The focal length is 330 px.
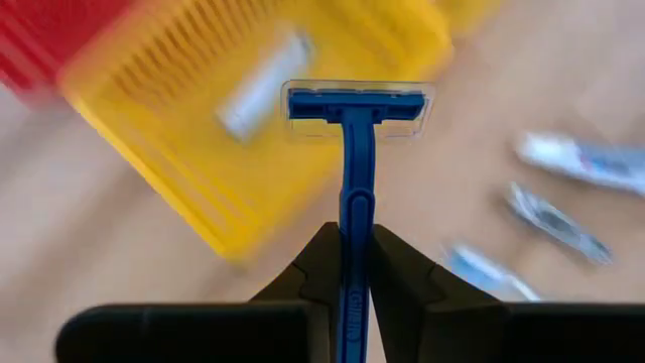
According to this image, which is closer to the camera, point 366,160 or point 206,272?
point 366,160

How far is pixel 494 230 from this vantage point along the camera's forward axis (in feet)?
0.70

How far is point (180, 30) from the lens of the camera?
16.5 centimetres

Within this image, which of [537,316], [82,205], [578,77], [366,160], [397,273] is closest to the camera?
[537,316]

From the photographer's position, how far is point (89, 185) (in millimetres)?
203

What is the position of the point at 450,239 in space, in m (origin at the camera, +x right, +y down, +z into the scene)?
(0.082, 0.036, 0.212)

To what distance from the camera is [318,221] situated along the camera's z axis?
0.21 meters

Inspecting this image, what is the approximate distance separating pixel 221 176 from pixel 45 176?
11.0 cm

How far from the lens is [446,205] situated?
0.700 feet

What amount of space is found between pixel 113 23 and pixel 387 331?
24.2 centimetres

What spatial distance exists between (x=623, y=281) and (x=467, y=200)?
0.393ft

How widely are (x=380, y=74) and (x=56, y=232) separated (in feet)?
0.74

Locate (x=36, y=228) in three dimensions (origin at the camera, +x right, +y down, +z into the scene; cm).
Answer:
(-17.9, 2.7, 20.0)

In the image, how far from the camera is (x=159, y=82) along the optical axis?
17.9 cm

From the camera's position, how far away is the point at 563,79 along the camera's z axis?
8.73 inches

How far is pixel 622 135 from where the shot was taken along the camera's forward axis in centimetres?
22.2

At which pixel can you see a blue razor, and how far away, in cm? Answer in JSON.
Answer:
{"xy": [355, 192], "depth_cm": 9.3}

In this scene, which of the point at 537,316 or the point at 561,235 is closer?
the point at 537,316
